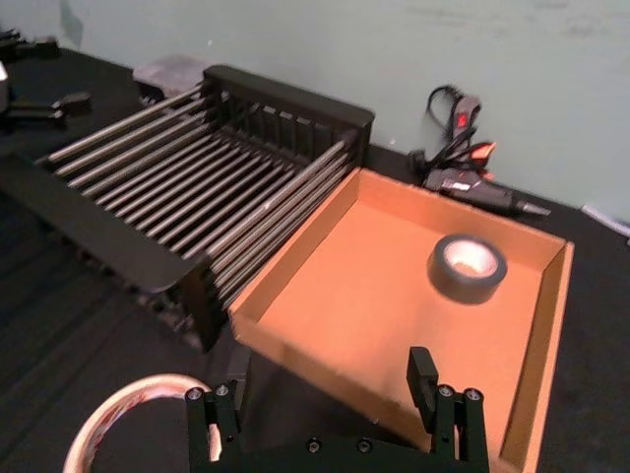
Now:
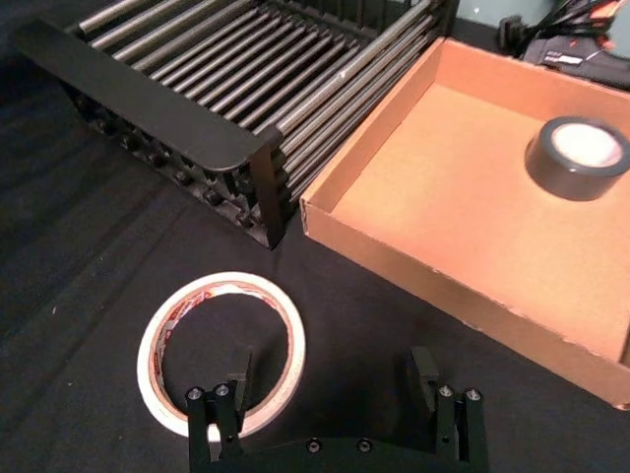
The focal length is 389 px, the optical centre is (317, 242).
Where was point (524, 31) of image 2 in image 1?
[424, 163]
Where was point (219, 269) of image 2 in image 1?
[155, 372]
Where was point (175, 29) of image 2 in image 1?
[136, 154]
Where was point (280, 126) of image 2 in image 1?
[209, 252]
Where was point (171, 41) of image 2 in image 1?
[131, 164]
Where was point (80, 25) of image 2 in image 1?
[49, 157]
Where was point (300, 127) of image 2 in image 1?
[229, 250]
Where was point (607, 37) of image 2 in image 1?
[486, 171]
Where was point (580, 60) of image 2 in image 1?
[468, 187]
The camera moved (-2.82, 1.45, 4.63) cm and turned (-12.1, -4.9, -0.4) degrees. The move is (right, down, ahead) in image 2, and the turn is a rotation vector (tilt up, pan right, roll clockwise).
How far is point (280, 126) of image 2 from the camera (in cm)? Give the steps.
Same point in image 1: (209, 252)
Lens distortion: small
Without the rotation = (209, 252) rotated by (12.1, 4.9, 0.4) degrees = (243, 169)
Parallax in y = 169 - 126 = 43 px
Pixels from centre = 169 - 242 = -73 px
Depth = (focal length × move down - pixels from centre × move ahead) / parallax = (389 × 1.45 - (-73) × 4.63) / 43 = (564.05 - (-337.99)) / 43 = 902.04 / 43 = 21.0 cm
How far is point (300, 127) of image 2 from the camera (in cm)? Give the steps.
Same point in image 1: (229, 250)
Lens distortion: small
Without the rotation = (229, 250) rotated by (12.1, 4.9, 0.4) degrees = (262, 167)
Parallax in y = 167 - 127 = 40 px
Pixels from centre = 167 - 242 = -75 px
Depth = (focal length × move down - pixels from centre × move ahead) / parallax = (389 × 1.45 - (-75) × 4.63) / 40 = (564.05 - (-347.25)) / 40 = 911.3 / 40 = 22.8 cm
